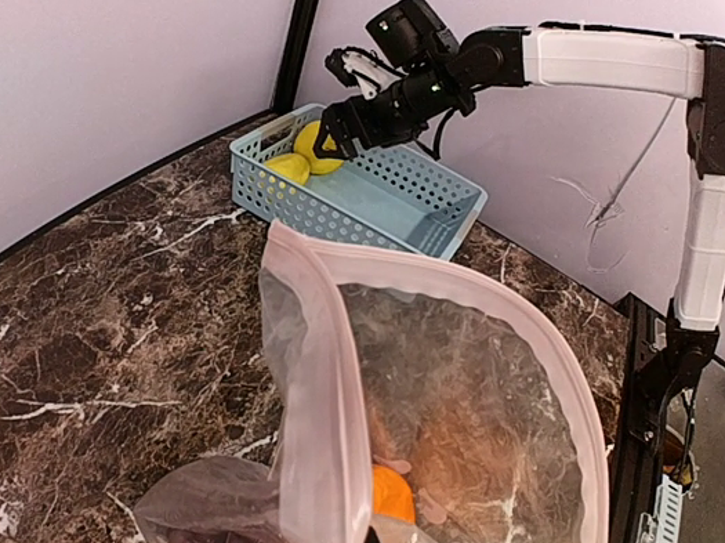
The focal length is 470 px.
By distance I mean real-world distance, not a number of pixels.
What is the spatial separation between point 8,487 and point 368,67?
1.908ft

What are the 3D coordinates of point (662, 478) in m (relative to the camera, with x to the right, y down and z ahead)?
(0.380, 0.252, 0.472)

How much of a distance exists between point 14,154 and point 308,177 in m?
0.405

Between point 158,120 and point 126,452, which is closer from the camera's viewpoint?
point 126,452

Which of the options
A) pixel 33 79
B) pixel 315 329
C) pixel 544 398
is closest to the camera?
pixel 315 329

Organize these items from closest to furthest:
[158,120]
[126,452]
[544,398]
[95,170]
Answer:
[544,398] → [126,452] → [95,170] → [158,120]

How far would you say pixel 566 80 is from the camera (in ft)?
1.321

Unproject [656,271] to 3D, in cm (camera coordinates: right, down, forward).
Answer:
(50.2, -0.6, 70.3)

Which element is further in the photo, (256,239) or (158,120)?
(158,120)

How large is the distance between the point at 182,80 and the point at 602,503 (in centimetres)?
68.5

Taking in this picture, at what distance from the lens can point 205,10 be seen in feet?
1.859

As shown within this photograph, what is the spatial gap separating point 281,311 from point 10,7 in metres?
0.450

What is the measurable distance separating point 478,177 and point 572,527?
70.2cm

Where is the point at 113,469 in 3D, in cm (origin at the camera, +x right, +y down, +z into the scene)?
(-20.3, 16.1, 32.7)

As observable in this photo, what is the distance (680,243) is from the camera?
65.8 cm

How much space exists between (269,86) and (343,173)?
0.261 meters

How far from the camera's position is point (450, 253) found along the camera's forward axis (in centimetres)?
52.4

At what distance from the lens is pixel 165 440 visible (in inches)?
14.21

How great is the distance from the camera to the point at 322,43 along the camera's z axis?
784 millimetres

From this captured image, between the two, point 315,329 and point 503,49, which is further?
point 503,49

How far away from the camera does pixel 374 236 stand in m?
0.515

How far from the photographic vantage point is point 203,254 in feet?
1.718

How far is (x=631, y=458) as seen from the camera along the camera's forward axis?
483mm
